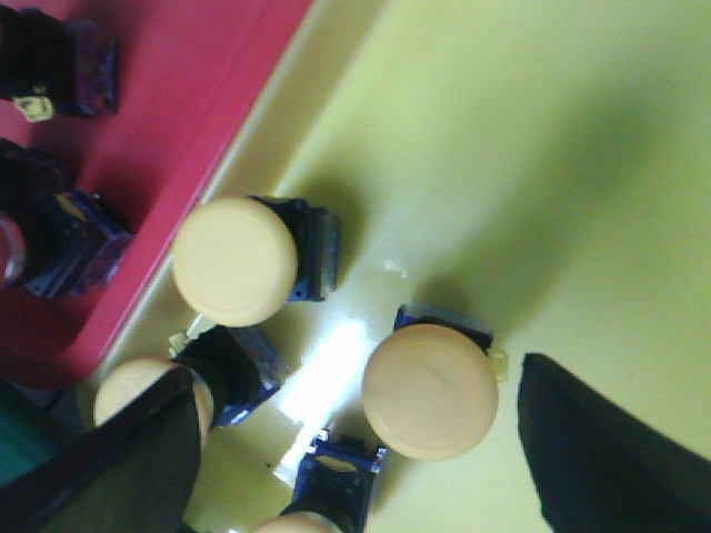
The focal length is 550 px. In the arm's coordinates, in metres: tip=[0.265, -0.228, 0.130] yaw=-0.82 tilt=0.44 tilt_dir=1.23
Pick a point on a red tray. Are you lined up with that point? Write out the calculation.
Red tray: at (198, 60)
Spot straight below the gripper: (401, 361)
Gap right in the image ≈ -0.091 m
Gap up in the image ≈ 0.121 m
Image right, in the arm's axes = (cos(yaw), sin(yaw)) = (cos(-0.82), sin(-0.82)) = (0.682, -0.731)
Image up, in the arm's axes = (-sin(yaw), cos(yaw)) = (0.731, 0.682)
Move = gap right × image right + gap up × image up = -0.091 × (0.682, -0.731) + 0.121 × (0.731, 0.682) = (0.026, 0.149) m
Target = tip + move = (0.265, -0.228) + (0.026, 0.149) = (0.291, -0.079) m
Distance to move = √(0.026² + 0.149²) = 0.151 m
Lined up (within 0.02 m)? 0.151 ≥ 0.02, so no
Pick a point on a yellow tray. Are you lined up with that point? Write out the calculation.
Yellow tray: at (507, 152)
Spot straight below the gripper: (401, 361)
Gap right in the image ≈ 0.036 m
Gap up in the image ≈ 0.073 m
Image right, in the arm's axes = (cos(yaw), sin(yaw)) = (cos(-0.82), sin(-0.82)) = (0.682, -0.731)
Image up, in the arm's axes = (-sin(yaw), cos(yaw)) = (0.731, 0.682)
Move = gap right × image right + gap up × image up = 0.036 × (0.682, -0.731) + 0.073 × (0.731, 0.682) = (0.078, 0.023) m
Target = tip + move = (0.265, -0.228) + (0.078, 0.023) = (0.343, -0.205) m
Distance to move = √(0.078² + 0.023²) = 0.081 m
Lined up (within 0.02 m)? 0.081 ≥ 0.02, so no
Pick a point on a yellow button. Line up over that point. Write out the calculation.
Yellow button: at (430, 396)
Spot straight below the gripper: (401, 361)
Gap right in the image ≈ 0.009 m
Gap up in the image ≈ -0.010 m
Image right, in the arm's axes = (cos(yaw), sin(yaw)) = (cos(-0.82), sin(-0.82)) = (0.682, -0.731)
Image up, in the arm's axes = (-sin(yaw), cos(yaw)) = (0.731, 0.682)
Move = gap right × image right + gap up × image up = 0.009 × (0.682, -0.731) + (-0.010) × (0.731, 0.682) = (-0.001, -0.013) m
Target = tip + move = (0.265, -0.228) + (-0.001, -0.013) = (0.264, -0.241) m
Distance to move = √((-0.001)² + (-0.013)²) = 0.013 m
Lined up to begin with (within 0.02 m)? 0.013 < 0.02, so yes
